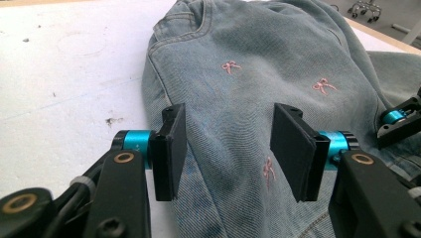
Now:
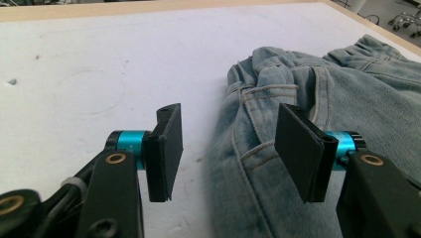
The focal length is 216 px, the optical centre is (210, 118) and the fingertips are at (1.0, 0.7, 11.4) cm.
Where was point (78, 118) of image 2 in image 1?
[76, 57]
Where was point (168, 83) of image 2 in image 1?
[137, 38]
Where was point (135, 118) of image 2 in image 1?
[115, 57]
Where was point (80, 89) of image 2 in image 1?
[75, 43]
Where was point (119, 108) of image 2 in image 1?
[104, 52]
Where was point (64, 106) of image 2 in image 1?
[65, 51]
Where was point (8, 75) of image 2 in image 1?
[21, 37]
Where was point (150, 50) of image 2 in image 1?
[122, 20]
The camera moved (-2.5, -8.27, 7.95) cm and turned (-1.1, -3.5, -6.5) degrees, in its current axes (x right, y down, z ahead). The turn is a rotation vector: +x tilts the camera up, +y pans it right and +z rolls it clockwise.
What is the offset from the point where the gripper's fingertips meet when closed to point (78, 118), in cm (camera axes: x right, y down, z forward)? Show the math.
Match in image 1: (76, 57)
Lens distortion: small
Corrected for the turn = (76, 57) rotated by (1.1, 3.5, 6.5) degrees = (101, 41)
Shift in y = 41 - 118 = -77 px
Pixels from centre = 41 - 118 = -77 px
Depth = (focal length * move down - pixels from centre * move ahead) / shift = (216 * (-8.27) - (-77) * 7.95) / (-77) = (-1786.32 - (-612.15)) / (-77) = -1174.17 / (-77) = 15.2 cm
Right of the camera = (x - centre x) * depth / focal length = (78 - 210) * 15.2 / 216 = -9.3 cm
Down from the camera = (y - centre y) * depth / focal length = (118 - 118) * 15.2 / 216 = 0.0 cm
From the fingertips = (right, down, depth) - fingertips = (-9.3, 0.0, 15.2) - (1.0, 0.7, 11.4) = (-10.3, -0.7, 3.8) cm
Between the fingers? no
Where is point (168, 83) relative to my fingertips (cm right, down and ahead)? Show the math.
Match in image 1: (137, 38)
Lens distortion: small
Corrected for the turn = (137, 38) rotated by (1.1, 3.5, 6.5) degrees = (160, 28)
Shift in y = 28 - 83 = -55 px
Pixels from centre = 28 - 118 = -90 px
Depth = (focal length * move down - pixels from centre * move ahead) / shift = (216 * (-8.27) - (-90) * 7.95) / (-55) = (-1786.32 - (-715.5)) / (-55) = -1070.82 / (-55) = 19.5 cm
Right of the camera = (x - centre x) * depth / focal length = (168 - 210) * 19.5 / 216 = -3.8 cm
Down from the camera = (y - centre y) * depth / focal length = (83 - 118) * 19.5 / 216 = -3.2 cm
From the fingertips = (right, down, depth) - fingertips = (-3.8, -3.2, 19.5) - (1.0, 0.7, 11.4) = (-4.8, -3.9, 8.1) cm
Between the fingers? no
